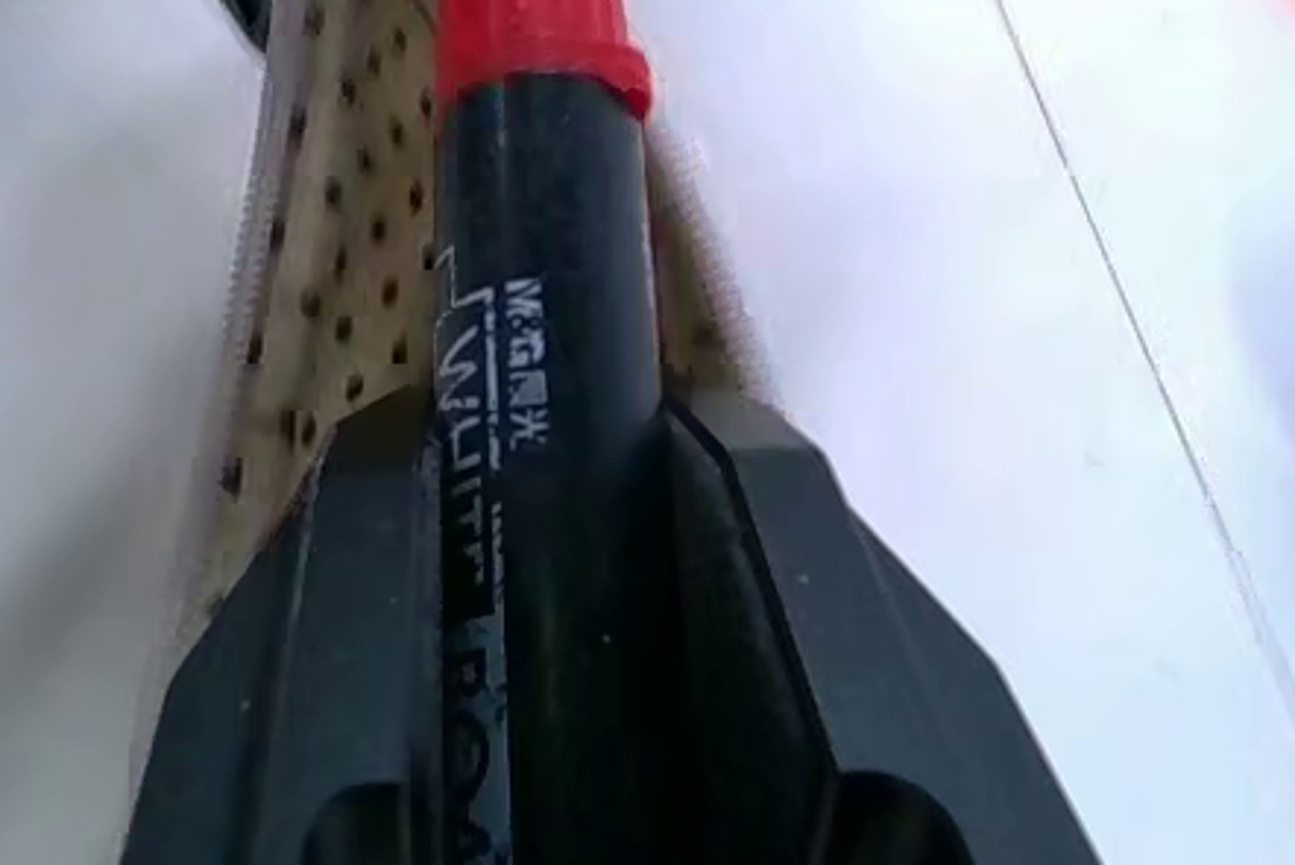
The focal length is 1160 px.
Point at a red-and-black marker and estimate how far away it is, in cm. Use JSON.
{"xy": [566, 822], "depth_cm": 7.2}
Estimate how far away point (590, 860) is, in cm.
7.1
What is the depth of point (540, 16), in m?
0.107
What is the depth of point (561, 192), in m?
0.097
